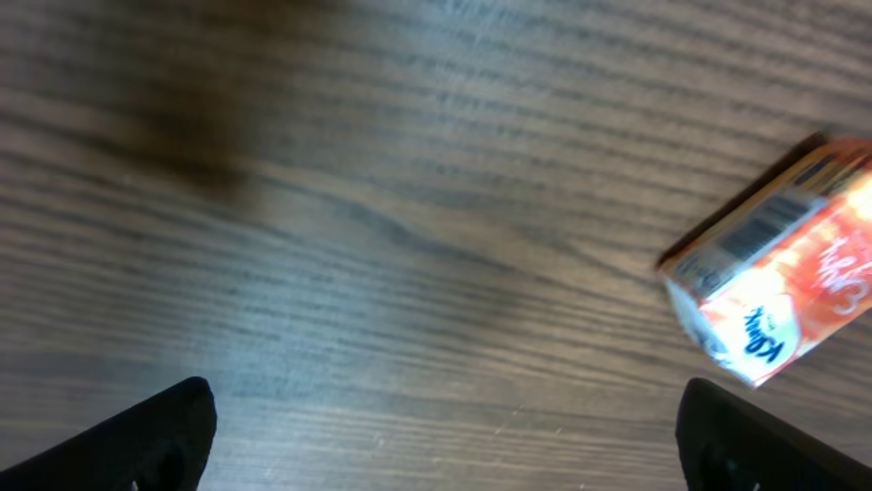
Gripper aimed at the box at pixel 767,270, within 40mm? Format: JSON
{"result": false}
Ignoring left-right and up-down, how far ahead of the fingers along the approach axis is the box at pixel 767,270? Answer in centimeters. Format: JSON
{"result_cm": 4.8}
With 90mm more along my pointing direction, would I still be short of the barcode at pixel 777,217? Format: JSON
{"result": false}
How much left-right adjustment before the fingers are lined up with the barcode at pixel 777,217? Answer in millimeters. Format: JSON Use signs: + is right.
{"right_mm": 108}
